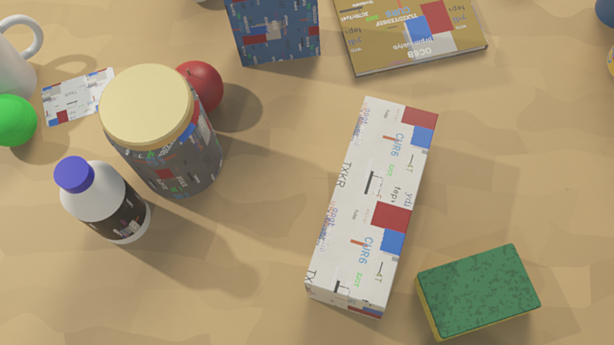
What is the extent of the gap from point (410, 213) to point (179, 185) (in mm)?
226

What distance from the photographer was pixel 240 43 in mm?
617

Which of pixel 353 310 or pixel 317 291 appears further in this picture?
pixel 353 310

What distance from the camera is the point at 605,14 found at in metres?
0.643

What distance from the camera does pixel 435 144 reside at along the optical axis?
60.8 centimetres

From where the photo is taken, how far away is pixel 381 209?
20.05 inches

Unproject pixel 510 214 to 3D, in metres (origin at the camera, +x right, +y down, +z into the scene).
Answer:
(0.206, 0.043, 0.575)

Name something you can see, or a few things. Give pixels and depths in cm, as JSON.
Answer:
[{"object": "box", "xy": [371, 208], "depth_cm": 51.0}, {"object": "mug", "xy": [16, 63], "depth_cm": 62.5}, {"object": "bottle", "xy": [101, 199], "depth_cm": 49.8}, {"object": "sponge", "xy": [475, 292], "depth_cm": 51.5}]

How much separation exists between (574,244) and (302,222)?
270mm

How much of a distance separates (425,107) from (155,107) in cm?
29.4

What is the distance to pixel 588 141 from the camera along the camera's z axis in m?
0.600

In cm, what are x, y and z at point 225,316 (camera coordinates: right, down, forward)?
(-7.9, 14.0, 55.1)

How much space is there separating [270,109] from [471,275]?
0.278 metres

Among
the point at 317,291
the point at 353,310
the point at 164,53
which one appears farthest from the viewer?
the point at 164,53

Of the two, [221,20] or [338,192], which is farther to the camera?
[221,20]

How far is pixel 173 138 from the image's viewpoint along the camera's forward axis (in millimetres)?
490

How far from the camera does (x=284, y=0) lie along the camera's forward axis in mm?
562

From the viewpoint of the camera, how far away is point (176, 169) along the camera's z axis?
1.734ft
